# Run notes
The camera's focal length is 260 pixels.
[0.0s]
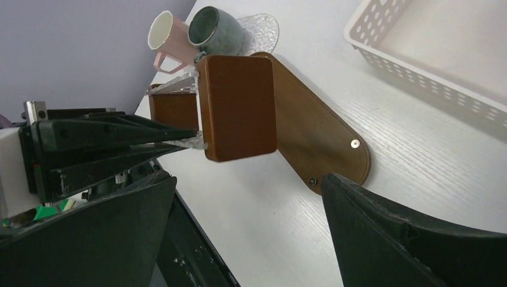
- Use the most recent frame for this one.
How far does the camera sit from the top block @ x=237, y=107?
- 0.193 m
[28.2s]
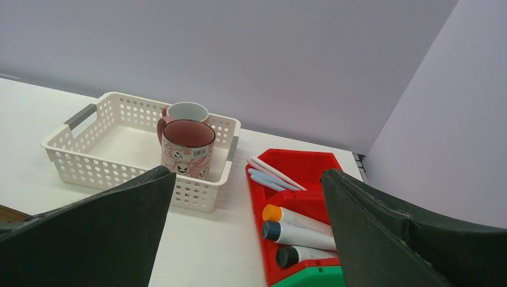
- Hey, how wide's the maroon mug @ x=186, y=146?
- 0.086 m
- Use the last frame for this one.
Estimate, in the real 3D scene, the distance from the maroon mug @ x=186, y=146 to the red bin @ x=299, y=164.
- 0.246 m
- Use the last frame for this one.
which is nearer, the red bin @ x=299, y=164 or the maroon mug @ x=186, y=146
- The maroon mug
